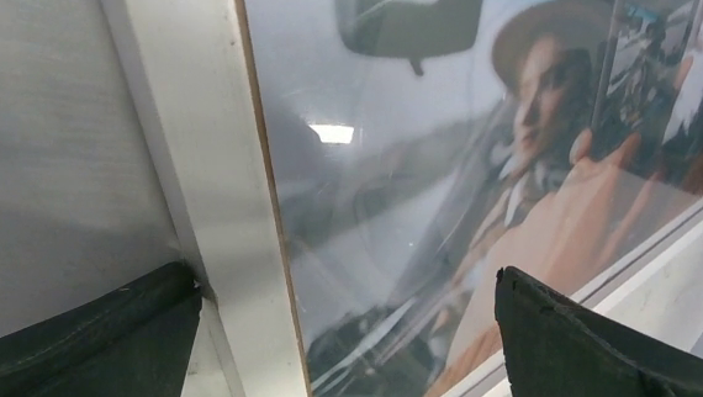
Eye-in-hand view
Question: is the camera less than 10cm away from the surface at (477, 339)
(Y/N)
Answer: N

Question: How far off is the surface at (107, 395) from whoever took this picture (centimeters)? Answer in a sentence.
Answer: From the lens, the surface at (107, 395) is about 10cm away.

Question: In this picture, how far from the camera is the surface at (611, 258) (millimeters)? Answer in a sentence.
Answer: In camera coordinates, the surface at (611, 258) has a depth of 350mm.

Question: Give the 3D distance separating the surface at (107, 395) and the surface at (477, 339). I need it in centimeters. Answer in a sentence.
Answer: A straight line from the surface at (107, 395) to the surface at (477, 339) would be 22cm long.

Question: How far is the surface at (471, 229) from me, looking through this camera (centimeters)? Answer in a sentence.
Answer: The distance between the lens and the surface at (471, 229) is 22cm.

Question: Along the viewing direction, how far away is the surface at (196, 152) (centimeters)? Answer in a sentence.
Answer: Looking through the camera, the surface at (196, 152) is about 13cm away.

